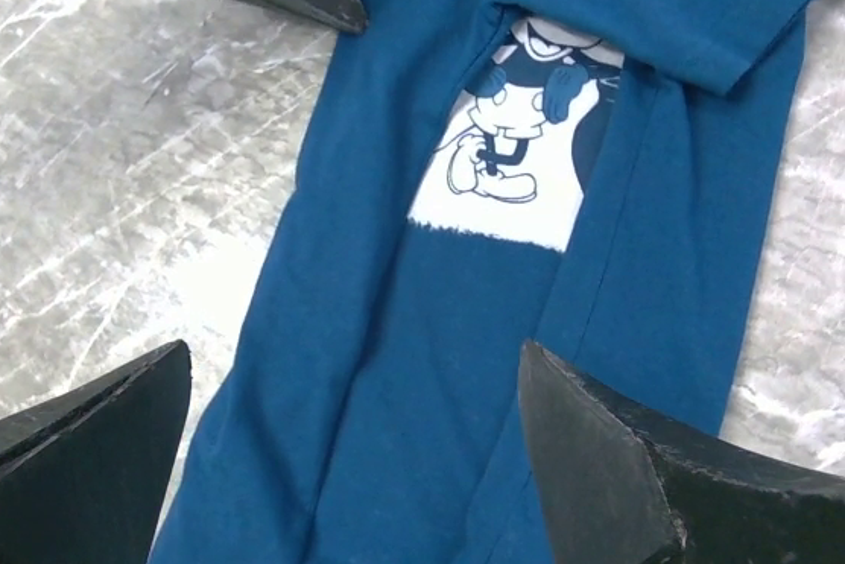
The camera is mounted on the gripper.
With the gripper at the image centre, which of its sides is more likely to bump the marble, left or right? left
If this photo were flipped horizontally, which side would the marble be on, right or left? right
